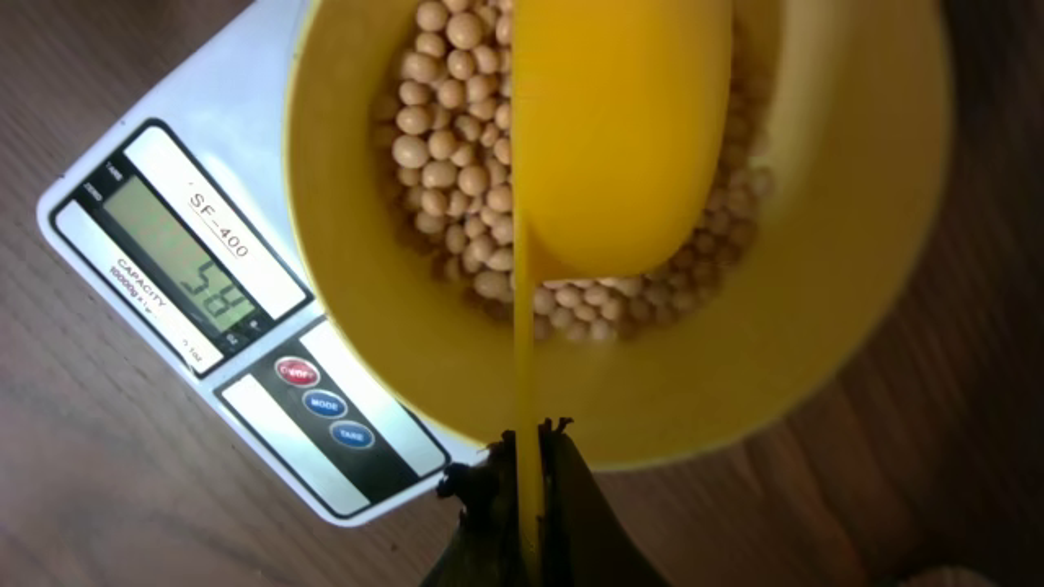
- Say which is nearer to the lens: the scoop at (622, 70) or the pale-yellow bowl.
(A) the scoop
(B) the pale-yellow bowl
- (A) the scoop
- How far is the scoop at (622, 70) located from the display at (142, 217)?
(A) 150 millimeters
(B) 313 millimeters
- (A) 150 millimeters
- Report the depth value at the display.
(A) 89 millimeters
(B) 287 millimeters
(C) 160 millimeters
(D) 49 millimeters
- (C) 160 millimeters
